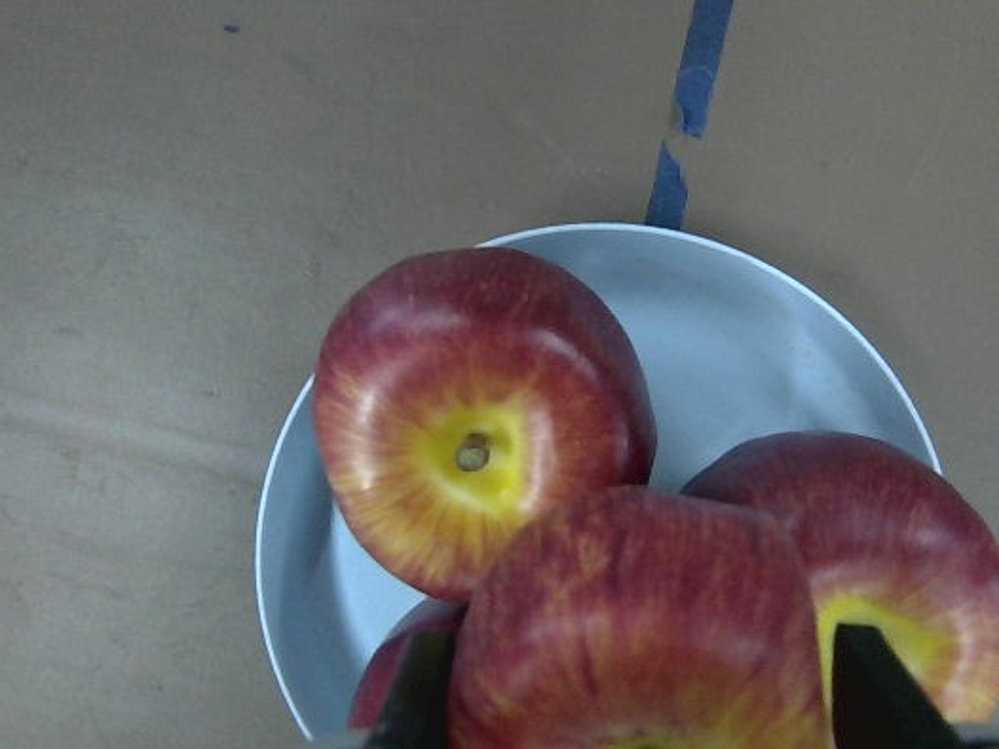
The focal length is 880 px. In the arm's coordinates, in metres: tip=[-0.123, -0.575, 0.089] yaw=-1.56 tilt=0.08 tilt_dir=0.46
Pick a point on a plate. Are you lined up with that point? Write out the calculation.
Plate: pixel (749, 358)
Going straight down, the gripper lands at: (643, 670)
Gap right in the image ≈ 0.032 m
Gap up in the image ≈ 0.053 m
Image right, in the arm's axes = (cos(yaw), sin(yaw)) = (cos(-1.56), sin(-1.56)) = (0.011, -1.000)
Image up, in the arm's axes = (-sin(yaw), cos(yaw)) = (1.000, 0.011)
Move = gap right × image right + gap up × image up = 0.032 × (0.011, -1.000) + 0.053 × (1.000, 0.011) = (0.053, -0.031) m
Goal = tip + move = (-0.123, -0.575) + (0.053, -0.031) = (-0.070, -0.606) m
Length of the move = √(0.053² + (-0.031)²) = 0.061 m
Lined up (within 0.02 m)? 0.061 ≥ 0.02, so no
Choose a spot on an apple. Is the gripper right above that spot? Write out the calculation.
Apple: pixel (483, 396)
Going straight down, the gripper lands at: (643, 670)
Gap right in the image ≈ -0.030 m
Gap up in the image ≈ 0.049 m
Image right, in the arm's axes = (cos(yaw), sin(yaw)) = (cos(-1.56), sin(-1.56)) = (0.011, -1.000)
Image up, in the arm's axes = (-sin(yaw), cos(yaw)) = (1.000, 0.011)
Move = gap right × image right + gap up × image up = -0.030 × (0.011, -1.000) + 0.049 × (1.000, 0.011) = (0.049, 0.031) m
Goal = tip + move = (-0.123, -0.575) + (0.049, 0.031) = (-0.074, -0.544) m
Length of the move = √(0.049² + 0.031²) = 0.058 m
Lined up (within 0.02 m)? 0.058 ≥ 0.02, so no
